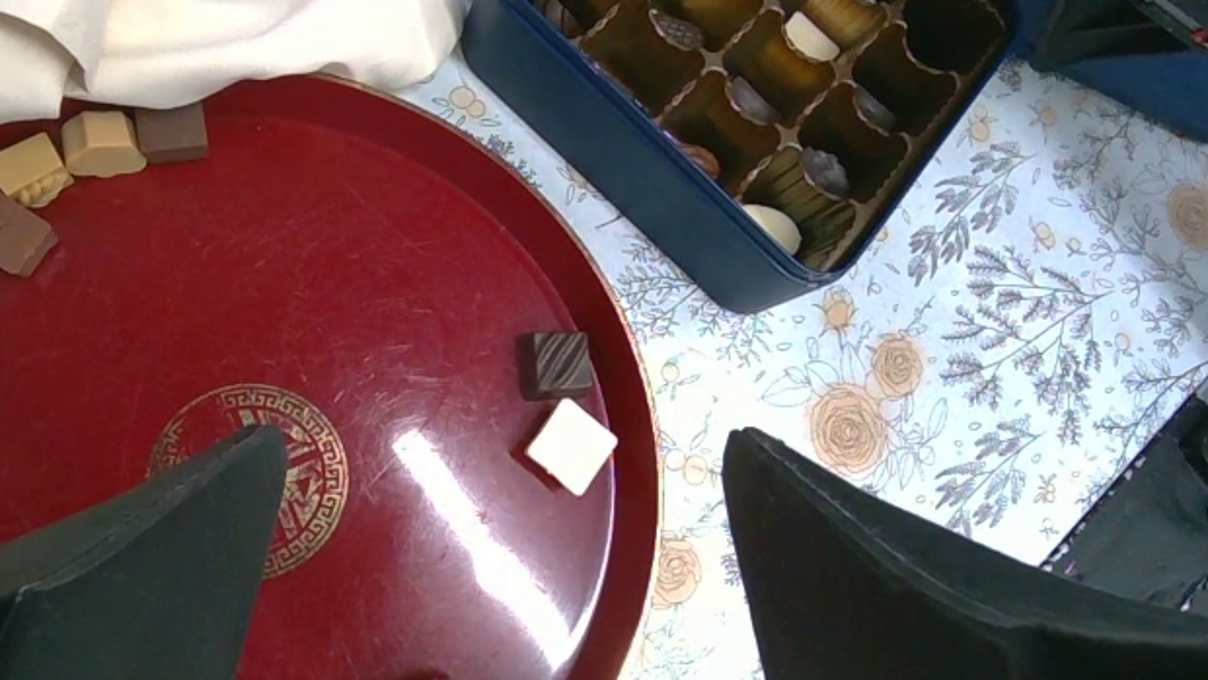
Would a finger opening of 70 millimeters be too small for the cream square located at column 571, row 447? Return a boolean.

False

Can you tell me if the cream square located at column 571, row 447 is right or left of the red plate located at column 302, row 281 in this shot?

right

Say whether the cream square located at column 571, row 447 appears up or down from the red plate located at column 302, row 281 in the image.

down

